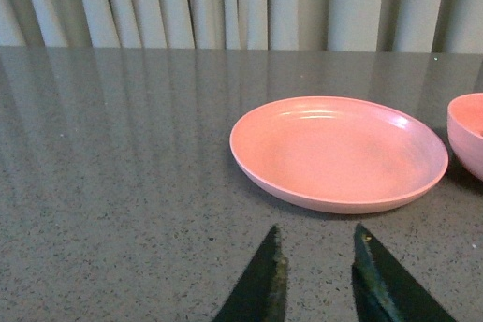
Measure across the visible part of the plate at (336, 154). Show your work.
Actual span ≈ 18.5 cm
Edges: (233, 154), (446, 154)
Span in pixels = 446 - 233 = 213 px
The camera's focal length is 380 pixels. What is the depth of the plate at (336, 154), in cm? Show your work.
Depth = focal length × actual span / span in pixels = 380 × 18.5 / 213 = 33.0 cm
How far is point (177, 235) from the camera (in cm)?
27.0
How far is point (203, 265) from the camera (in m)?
0.245
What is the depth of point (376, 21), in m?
0.697
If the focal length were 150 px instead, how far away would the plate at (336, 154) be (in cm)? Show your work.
Depth = focal length × actual span / span in pixels = 150 × 18.5 / 213 = 13.0 cm
